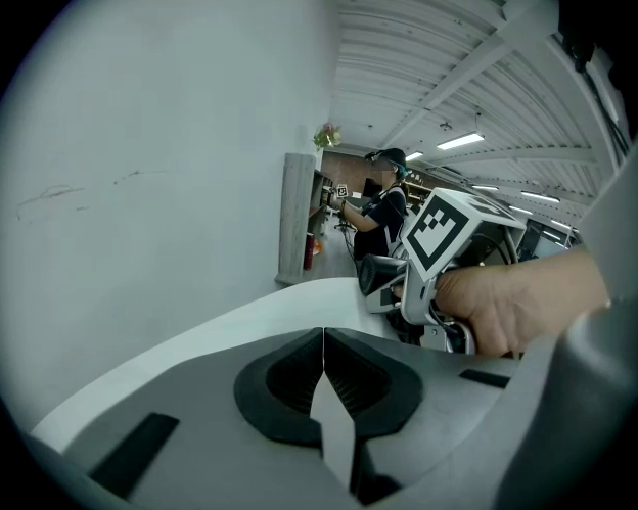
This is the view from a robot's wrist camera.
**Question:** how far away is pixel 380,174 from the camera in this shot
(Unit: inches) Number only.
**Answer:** 35.2

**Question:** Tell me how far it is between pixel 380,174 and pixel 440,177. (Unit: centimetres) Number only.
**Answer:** 537.3

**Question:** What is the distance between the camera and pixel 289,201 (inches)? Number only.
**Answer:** 26.4

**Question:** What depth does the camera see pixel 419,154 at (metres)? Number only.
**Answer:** 3.237

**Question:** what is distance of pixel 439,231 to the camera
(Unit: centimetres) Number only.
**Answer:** 9.8

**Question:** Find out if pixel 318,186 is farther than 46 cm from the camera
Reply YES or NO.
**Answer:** YES.

